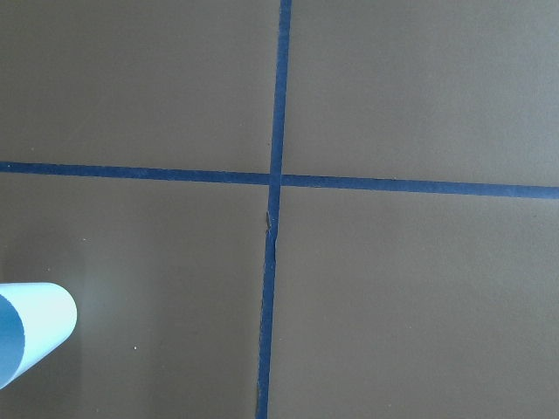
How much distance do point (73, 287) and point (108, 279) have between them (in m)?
0.03

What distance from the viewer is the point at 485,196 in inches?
13.63

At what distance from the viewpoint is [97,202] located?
36.4 centimetres

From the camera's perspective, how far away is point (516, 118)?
347mm

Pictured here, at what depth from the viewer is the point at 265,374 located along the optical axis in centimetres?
35.2

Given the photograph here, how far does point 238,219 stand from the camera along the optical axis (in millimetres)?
357

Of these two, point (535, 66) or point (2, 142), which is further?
point (2, 142)

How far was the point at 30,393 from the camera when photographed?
14.30 inches

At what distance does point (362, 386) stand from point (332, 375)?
2.7 centimetres

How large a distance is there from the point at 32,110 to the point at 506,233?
0.43m

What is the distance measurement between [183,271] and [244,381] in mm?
109

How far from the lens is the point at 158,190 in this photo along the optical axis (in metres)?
0.36

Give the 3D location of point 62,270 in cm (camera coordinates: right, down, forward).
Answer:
(-19.7, 5.6, 36.5)

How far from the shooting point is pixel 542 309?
341 millimetres

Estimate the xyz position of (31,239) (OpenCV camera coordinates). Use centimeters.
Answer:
(-22.6, 2.9, 36.7)

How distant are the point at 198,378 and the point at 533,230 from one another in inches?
12.44

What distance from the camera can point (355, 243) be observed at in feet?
1.15

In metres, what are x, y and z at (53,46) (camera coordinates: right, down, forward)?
(-0.209, -0.149, 0.370)

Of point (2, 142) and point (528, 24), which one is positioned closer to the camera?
point (528, 24)

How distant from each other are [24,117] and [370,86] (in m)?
0.32
